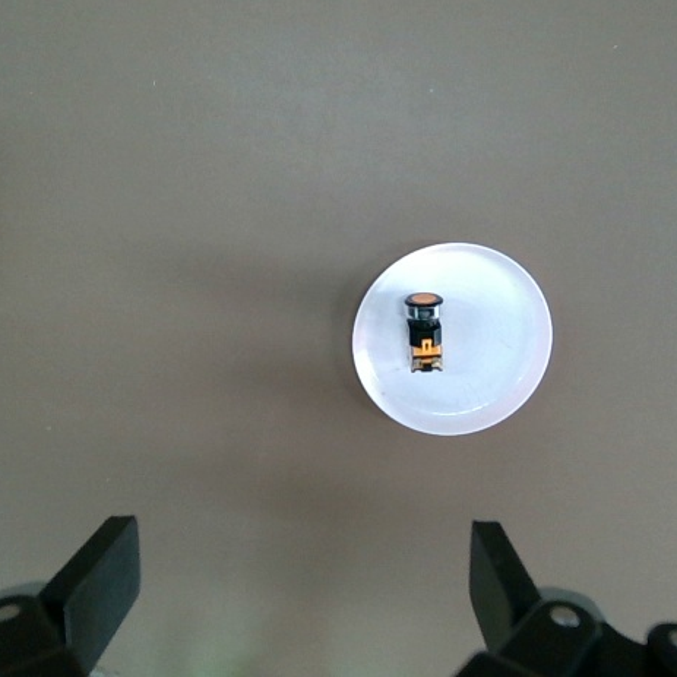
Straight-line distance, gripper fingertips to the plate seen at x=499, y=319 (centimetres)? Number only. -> 40.6
